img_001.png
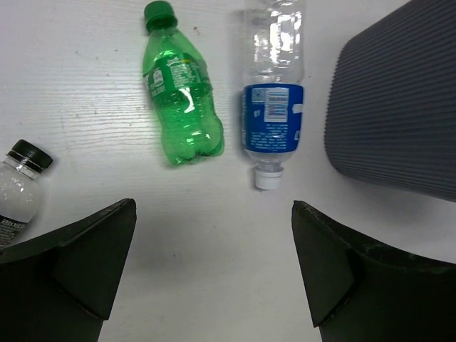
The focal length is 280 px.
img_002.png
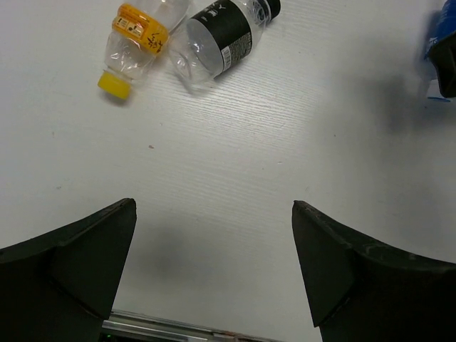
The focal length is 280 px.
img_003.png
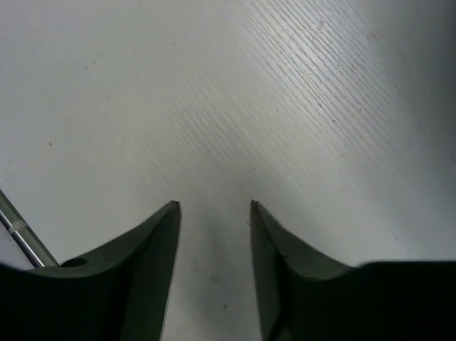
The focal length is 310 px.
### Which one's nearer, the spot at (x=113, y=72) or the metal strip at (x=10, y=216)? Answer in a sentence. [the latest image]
Between the spot at (x=113, y=72) and the metal strip at (x=10, y=216), the lens is nearest to the spot at (x=113, y=72).

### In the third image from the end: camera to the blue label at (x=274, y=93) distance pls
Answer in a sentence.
The blue label at (x=274, y=93) lies at roughly 27.5 cm from the camera.

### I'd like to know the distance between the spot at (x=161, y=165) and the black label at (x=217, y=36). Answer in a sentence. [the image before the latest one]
As the crow flies, the spot at (x=161, y=165) to the black label at (x=217, y=36) is 15.6 cm.

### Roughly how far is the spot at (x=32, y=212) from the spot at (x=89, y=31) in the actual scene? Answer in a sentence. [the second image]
Between the spot at (x=32, y=212) and the spot at (x=89, y=31), the distance is 22.2 cm.

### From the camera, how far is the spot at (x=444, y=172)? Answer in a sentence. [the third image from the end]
In camera coordinates, the spot at (x=444, y=172) has a depth of 22.7 cm.

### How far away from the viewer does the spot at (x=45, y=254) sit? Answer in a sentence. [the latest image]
From the look of it, the spot at (x=45, y=254) is 26.0 cm from the camera.

